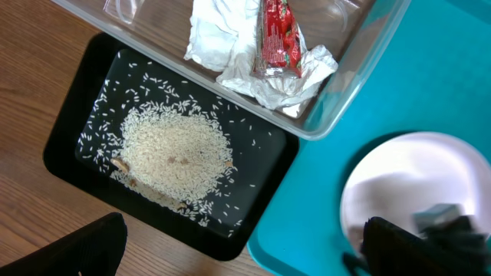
Query: Is the teal tray at (425, 94) less than 20 inches from the gripper's fingertips?
Result: Yes
Query: Along the gripper's forward direction, how far do the fingertips have left to the red wrapper at (278, 54)?
Result: Roughly 8.0 inches ahead of the tips.
Query: distance from fingertips to the black tray at (263, 163)?
Result: It's 9.1 inches.
Query: Where's the red wrapper at (278, 54) relative to the claw, left or right?
Result: The answer is right.
